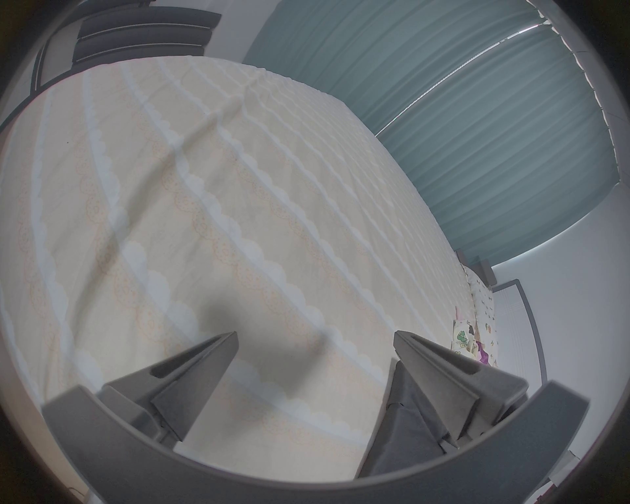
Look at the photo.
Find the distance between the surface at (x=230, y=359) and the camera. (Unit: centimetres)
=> 8.4
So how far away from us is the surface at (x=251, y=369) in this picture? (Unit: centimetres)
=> 10.2
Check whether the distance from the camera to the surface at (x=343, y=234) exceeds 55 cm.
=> no
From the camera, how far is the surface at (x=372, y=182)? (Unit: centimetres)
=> 40.8
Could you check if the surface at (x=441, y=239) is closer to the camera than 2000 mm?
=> yes
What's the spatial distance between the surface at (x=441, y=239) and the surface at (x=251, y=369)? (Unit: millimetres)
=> 1084
